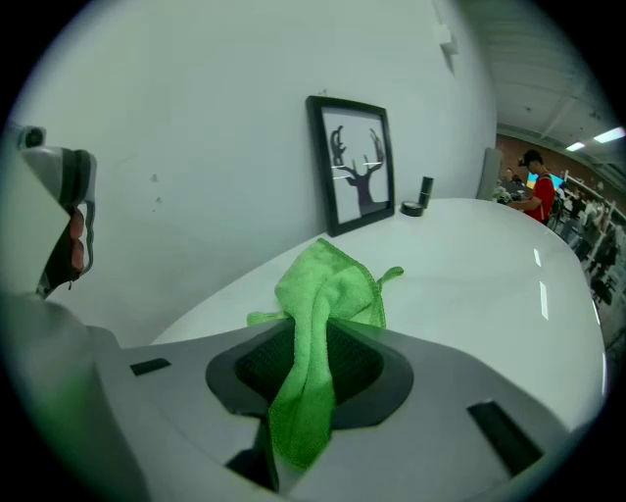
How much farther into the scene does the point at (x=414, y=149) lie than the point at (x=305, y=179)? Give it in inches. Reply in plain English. Approximately 2.4 in.
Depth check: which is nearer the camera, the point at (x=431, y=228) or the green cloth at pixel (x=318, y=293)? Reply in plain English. The green cloth at pixel (x=318, y=293) is nearer the lens.
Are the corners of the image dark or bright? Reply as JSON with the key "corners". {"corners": "dark"}
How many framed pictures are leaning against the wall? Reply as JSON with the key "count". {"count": 1}
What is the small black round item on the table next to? It is next to the picture frame and a small dark upright cylinder.
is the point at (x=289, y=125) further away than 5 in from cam Yes.
